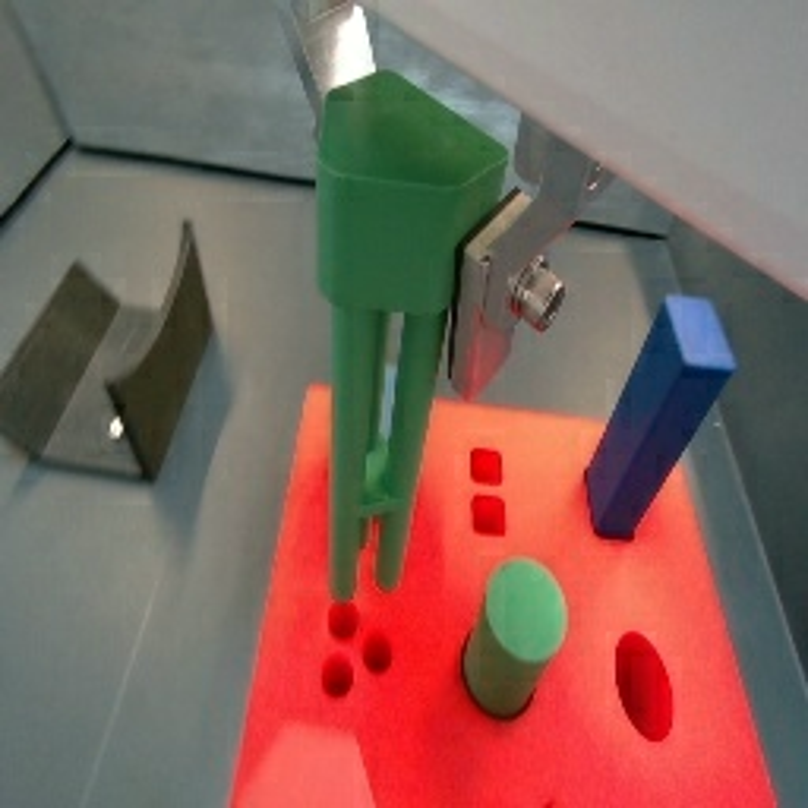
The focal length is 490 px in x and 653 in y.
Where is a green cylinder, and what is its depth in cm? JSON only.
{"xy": [519, 626], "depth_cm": 18.9}
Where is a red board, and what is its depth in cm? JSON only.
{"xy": [645, 702], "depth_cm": 24.5}
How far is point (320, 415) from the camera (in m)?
0.299
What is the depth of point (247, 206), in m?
0.490
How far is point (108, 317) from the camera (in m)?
0.389
